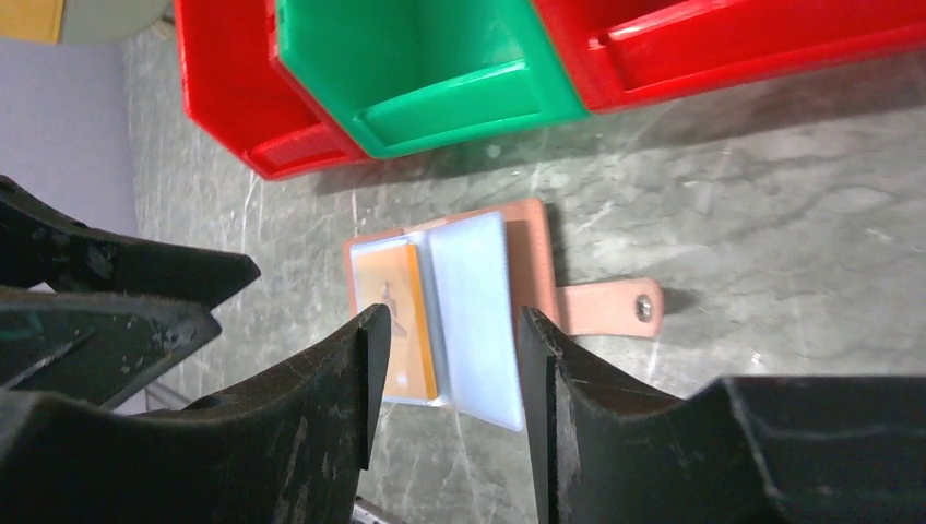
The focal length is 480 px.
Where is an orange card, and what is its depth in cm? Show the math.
Location: (387, 275)
Endpoints: (383, 250), (404, 396)
Apparent size = sqrt((404 - 383)^2 + (396 - 250)^2) = 148 px
Actual size: about 8.5 cm
Distance = focal length * actual size / apparent size = 480 * 8.5 / 148 = 27.6 cm
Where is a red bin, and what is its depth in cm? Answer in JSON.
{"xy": [648, 49], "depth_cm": 13.8}
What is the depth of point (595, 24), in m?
0.140
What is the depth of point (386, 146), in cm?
23.0
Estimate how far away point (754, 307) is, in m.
0.163
